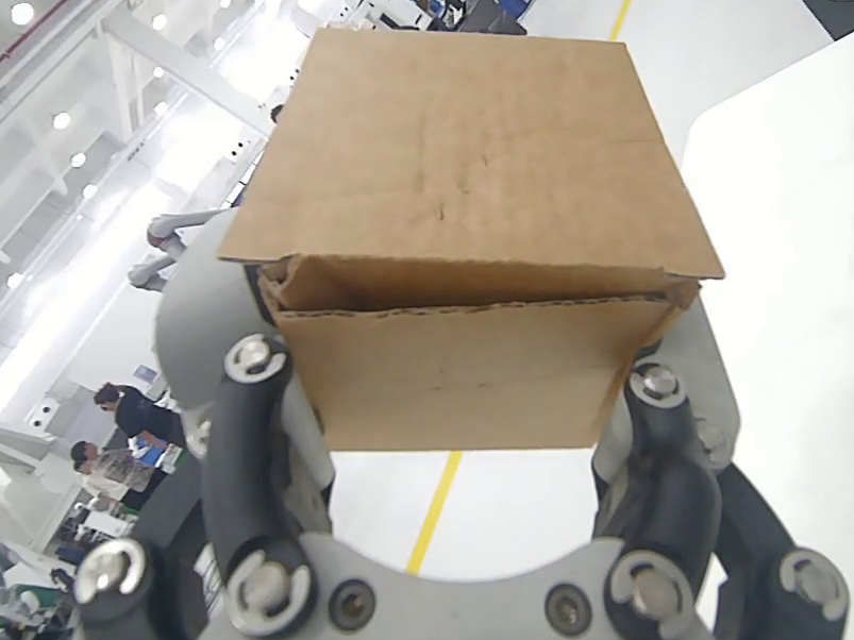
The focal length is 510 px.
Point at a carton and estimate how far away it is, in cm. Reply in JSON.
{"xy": [461, 217], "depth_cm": 8.5}
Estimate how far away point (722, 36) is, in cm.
222.1
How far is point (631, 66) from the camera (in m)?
0.120
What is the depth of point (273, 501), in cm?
6.9
